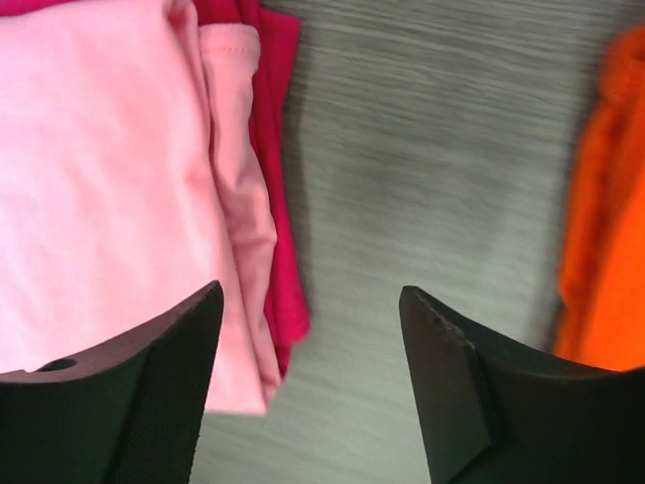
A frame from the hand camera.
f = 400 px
Verify: point (x=161, y=361) has smaller depth from the camera than point (x=257, y=242). (yes/no)
yes

What distance is point (x=329, y=138) from the camera at? Report lengths in m.
0.191 metres

Find which of point (x=363, y=64) and point (x=71, y=466) lies farther from the camera.
point (x=363, y=64)

Estimate the distance from the camera to point (x=438, y=260). Report lengths in m.
0.199 metres

depth from camera for point (x=606, y=339)
Report lengths in m.
0.159 metres

